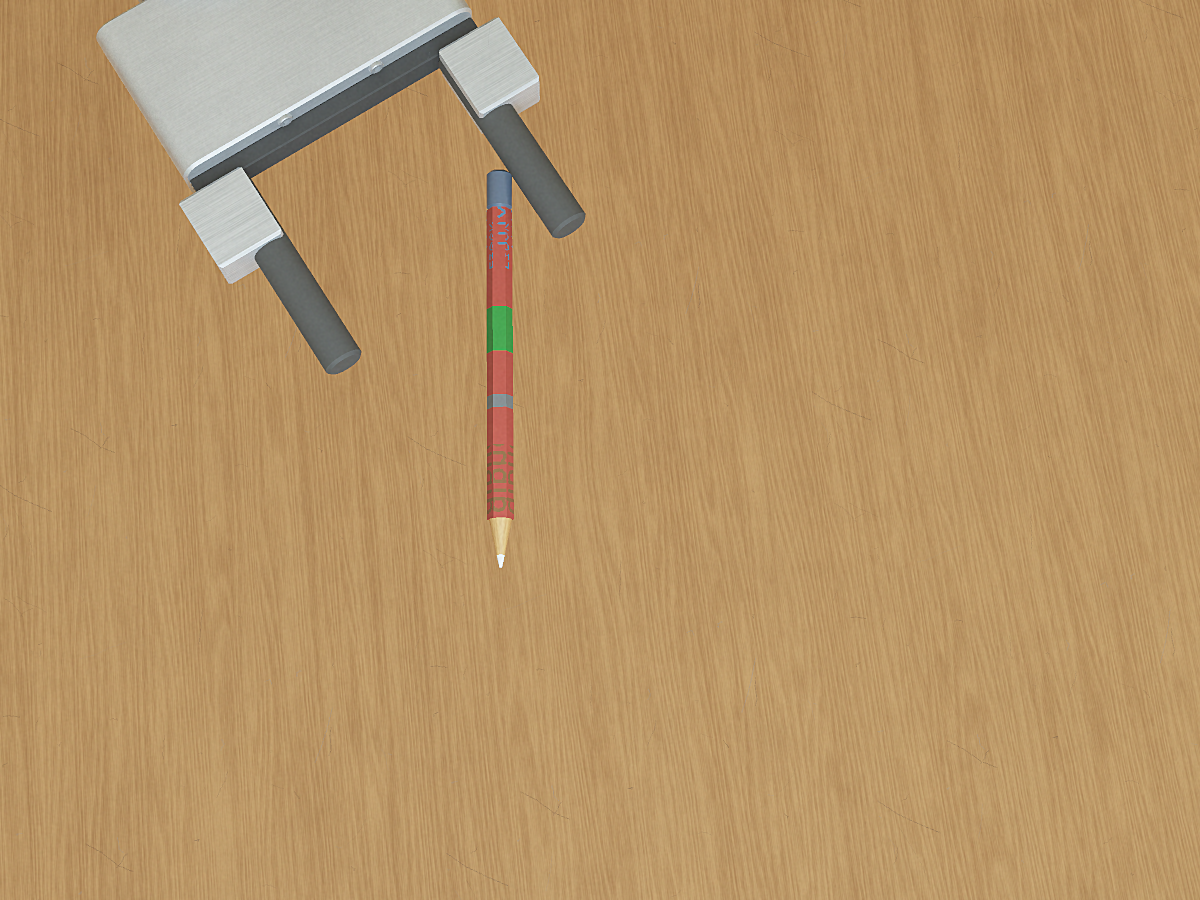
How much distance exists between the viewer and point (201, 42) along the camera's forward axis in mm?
564

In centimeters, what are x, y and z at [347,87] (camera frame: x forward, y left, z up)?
(57.0, 8.2, 11.8)

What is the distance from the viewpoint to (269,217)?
0.556 metres

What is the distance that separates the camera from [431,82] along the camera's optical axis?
66.00 inches

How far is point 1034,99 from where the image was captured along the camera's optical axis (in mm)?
1677

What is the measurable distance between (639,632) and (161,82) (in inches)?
40.28

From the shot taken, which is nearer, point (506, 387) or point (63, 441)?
point (506, 387)

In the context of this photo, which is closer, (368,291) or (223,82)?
(223,82)

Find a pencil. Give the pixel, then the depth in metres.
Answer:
(499, 358), 0.553 metres

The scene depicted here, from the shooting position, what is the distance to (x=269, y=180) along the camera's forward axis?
1.647 meters

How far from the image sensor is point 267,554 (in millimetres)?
1547

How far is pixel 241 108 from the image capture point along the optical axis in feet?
1.837

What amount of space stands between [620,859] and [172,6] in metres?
1.044

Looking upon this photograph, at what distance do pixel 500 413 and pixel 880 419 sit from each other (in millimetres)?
1076

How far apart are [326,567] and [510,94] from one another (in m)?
1.024

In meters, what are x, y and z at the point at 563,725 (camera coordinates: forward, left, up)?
(1.507, 0.031, -0.237)

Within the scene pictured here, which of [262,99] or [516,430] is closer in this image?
[262,99]

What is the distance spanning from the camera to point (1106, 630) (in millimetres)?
1535
